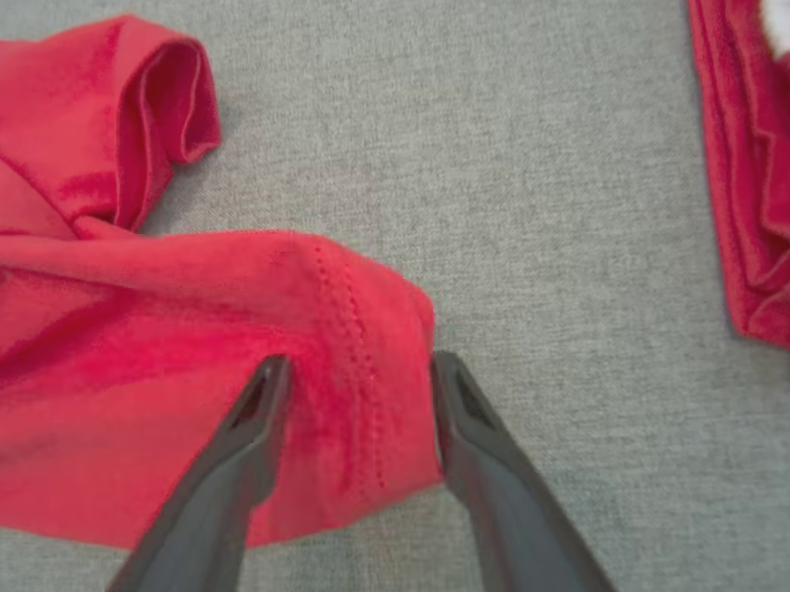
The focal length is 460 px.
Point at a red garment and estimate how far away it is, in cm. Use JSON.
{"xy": [59, 337], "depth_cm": 12.0}
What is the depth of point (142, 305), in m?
0.12
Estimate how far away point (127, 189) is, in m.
0.13
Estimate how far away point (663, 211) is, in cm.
11.8
